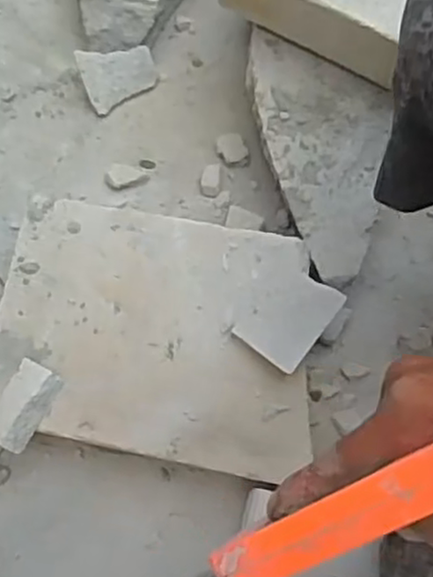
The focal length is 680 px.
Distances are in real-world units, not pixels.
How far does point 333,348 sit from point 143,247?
201 mm

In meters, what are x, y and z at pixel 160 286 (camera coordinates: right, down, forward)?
(-0.047, -0.001, 0.561)

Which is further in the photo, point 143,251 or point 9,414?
point 143,251

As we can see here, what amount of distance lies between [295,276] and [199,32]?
0.34 m

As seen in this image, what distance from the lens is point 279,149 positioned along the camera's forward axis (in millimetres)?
609

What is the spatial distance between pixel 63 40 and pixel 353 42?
0.33 metres

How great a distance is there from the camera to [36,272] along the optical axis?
56.7cm

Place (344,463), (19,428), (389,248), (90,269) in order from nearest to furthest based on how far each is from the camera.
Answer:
(344,463), (19,428), (90,269), (389,248)

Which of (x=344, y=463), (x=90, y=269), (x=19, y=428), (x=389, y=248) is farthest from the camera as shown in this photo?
(x=389, y=248)

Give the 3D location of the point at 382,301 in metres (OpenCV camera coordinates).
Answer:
(0.156, 0.013, 0.664)

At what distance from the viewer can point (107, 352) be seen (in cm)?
54.8

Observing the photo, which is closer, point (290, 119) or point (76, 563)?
point (76, 563)

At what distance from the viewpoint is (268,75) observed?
61.6 cm

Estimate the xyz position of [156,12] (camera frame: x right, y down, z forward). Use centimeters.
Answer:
(-6.0, -26.8, 68.2)

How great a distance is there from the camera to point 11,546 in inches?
21.97

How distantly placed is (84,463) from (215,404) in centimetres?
14.7

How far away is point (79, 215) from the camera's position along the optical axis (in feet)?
1.91

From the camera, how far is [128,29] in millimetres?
692

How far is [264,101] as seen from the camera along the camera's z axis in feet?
2.02

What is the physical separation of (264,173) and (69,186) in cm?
19.6

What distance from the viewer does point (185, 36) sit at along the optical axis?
29.42 inches

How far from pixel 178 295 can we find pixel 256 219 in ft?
0.47
